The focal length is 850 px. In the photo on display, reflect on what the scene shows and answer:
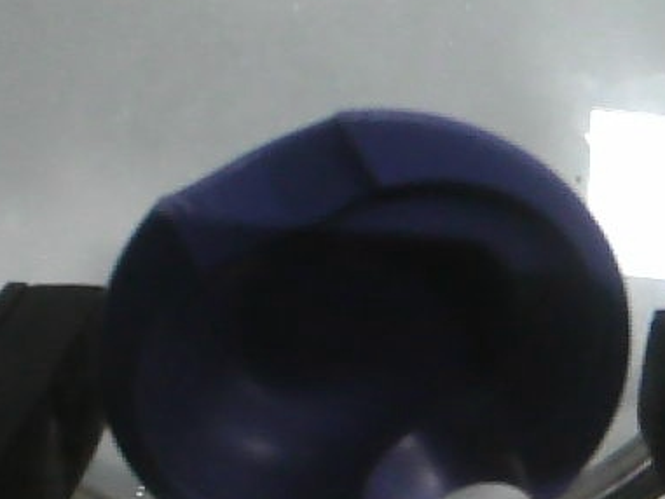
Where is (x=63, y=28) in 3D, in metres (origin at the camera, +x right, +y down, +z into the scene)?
(-0.045, -0.037, 0.143)

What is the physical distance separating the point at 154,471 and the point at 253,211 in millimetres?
33

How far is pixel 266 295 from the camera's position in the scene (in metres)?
0.100

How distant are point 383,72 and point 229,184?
6.3cm

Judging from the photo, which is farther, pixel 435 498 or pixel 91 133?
pixel 91 133

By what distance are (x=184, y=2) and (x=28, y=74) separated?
2.9cm

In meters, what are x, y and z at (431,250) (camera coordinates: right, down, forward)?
(0.011, 0.000, 0.098)

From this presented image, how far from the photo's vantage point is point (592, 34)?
0.472ft

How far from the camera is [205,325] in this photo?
0.325 feet

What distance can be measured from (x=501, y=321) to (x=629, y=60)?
68mm

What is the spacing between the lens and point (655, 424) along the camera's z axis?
0.332ft

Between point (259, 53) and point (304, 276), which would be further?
point (259, 53)

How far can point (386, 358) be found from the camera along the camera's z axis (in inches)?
4.15

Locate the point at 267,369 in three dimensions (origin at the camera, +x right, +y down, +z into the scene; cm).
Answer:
(-0.8, 1.4, 10.5)

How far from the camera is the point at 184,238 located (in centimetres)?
9.2

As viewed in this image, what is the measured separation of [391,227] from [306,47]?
0.060 meters

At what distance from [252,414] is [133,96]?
67mm

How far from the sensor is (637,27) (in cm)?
14.3

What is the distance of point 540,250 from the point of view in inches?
3.80

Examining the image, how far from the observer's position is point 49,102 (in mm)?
148
